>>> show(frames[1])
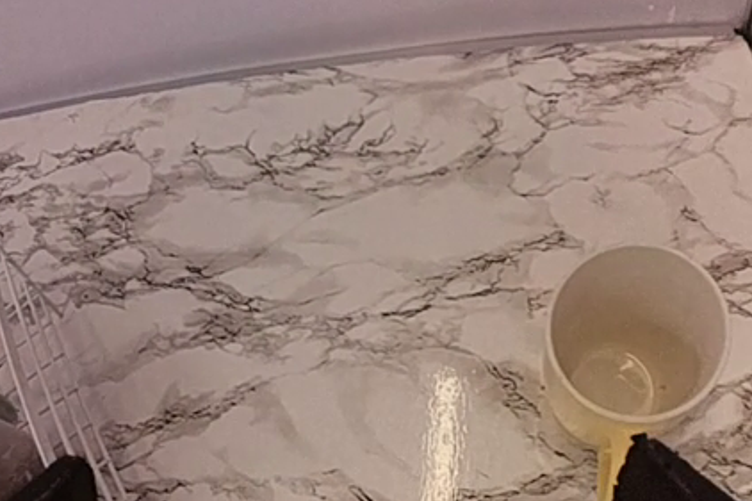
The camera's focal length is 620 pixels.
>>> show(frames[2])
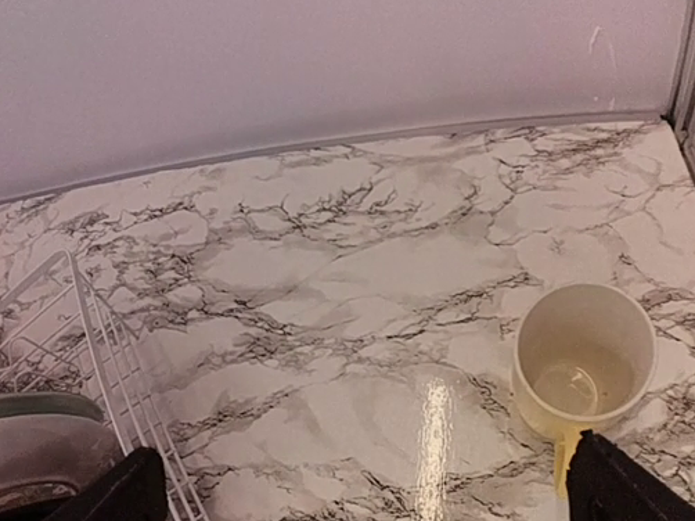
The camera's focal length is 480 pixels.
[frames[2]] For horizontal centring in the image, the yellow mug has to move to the left.
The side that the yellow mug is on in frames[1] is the right.
